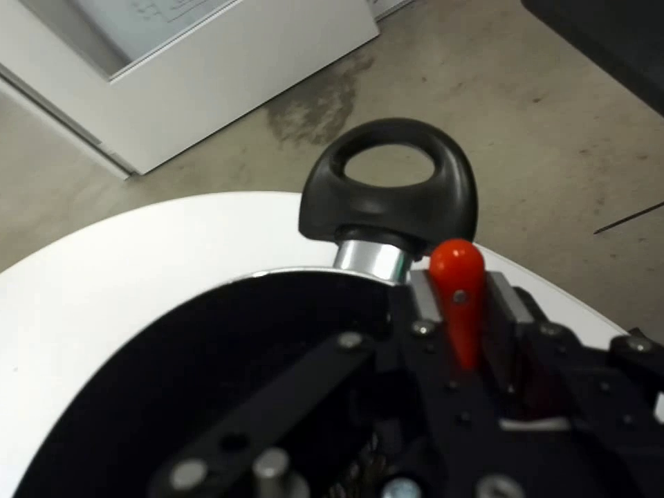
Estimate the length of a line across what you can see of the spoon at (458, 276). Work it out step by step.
Real size: about 3.5 cm
Edges: (447, 241), (480, 342)
Apparent size = sqrt((480 - 447)^2 + (342 - 241)^2) = 106 px
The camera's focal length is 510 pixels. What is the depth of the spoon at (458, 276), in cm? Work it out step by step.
Distance from the camera = focal length * real size / apparent size = 510 * 3.5 / 106 = 16.8 cm
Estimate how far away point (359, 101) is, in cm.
143.0
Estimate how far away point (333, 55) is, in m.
1.544
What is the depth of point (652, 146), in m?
1.014
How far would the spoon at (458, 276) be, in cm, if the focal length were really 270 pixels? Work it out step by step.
Distance from the camera = focal length * real size / apparent size = 270 * 3.5 / 106 = 8.9 cm
